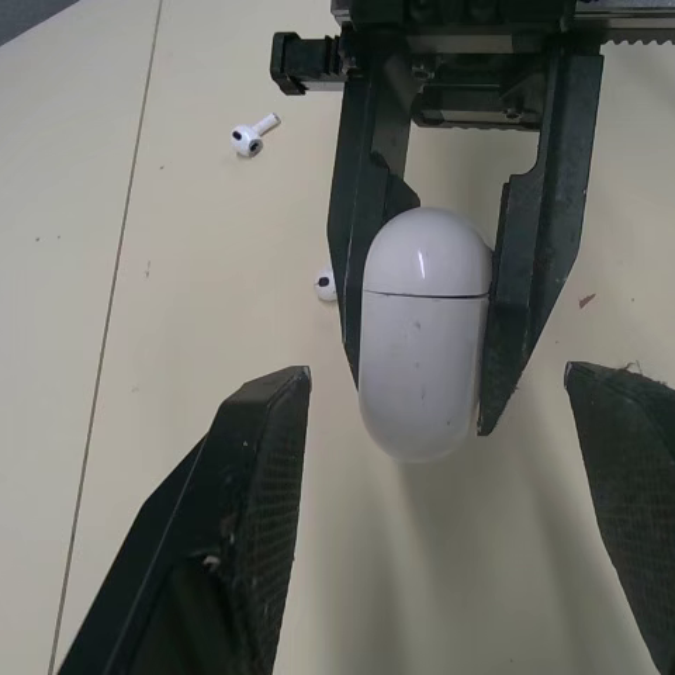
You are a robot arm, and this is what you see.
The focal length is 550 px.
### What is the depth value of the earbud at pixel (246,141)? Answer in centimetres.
About 29.8 cm

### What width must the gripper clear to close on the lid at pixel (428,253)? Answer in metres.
About 0.022 m

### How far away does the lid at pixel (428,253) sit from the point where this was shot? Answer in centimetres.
About 9.5 cm

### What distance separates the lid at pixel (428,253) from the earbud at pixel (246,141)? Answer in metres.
About 0.240 m

